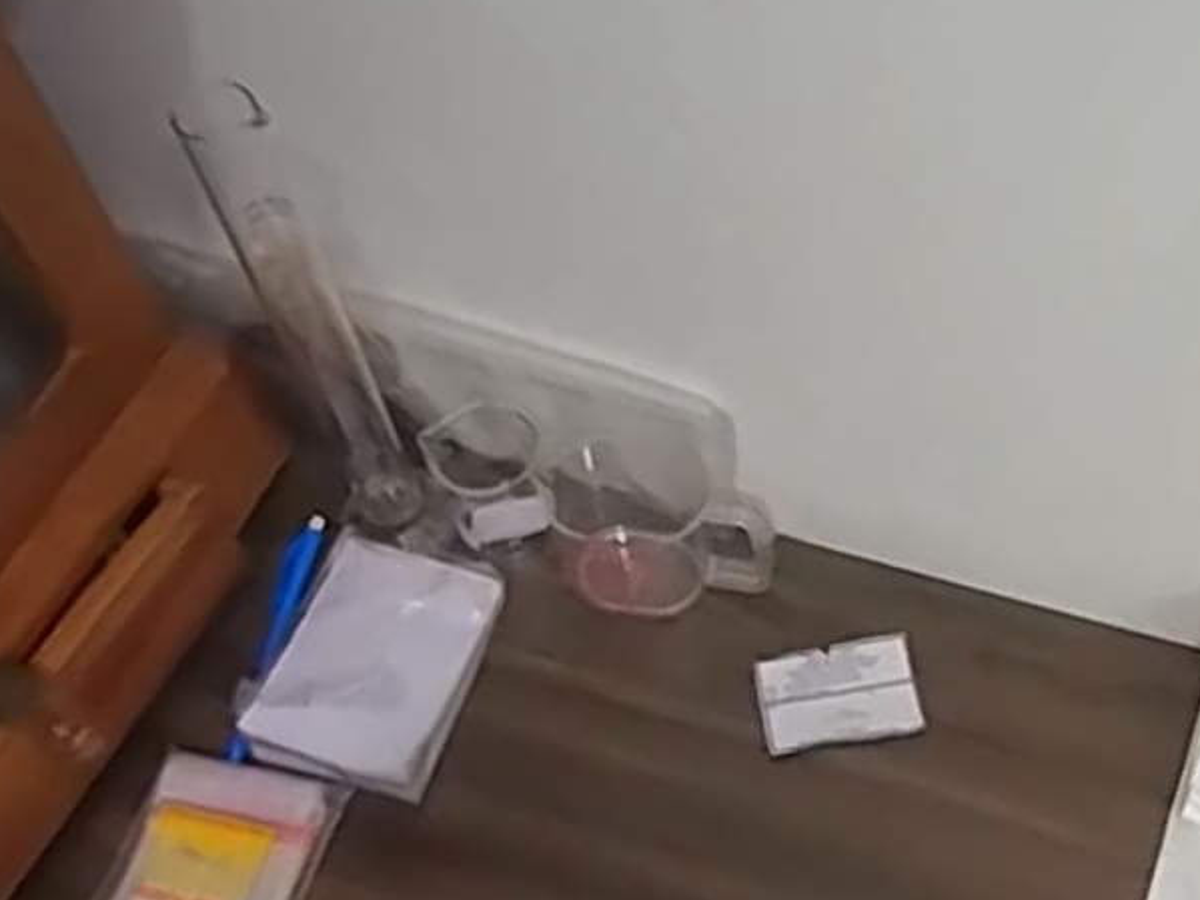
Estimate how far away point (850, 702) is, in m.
0.647
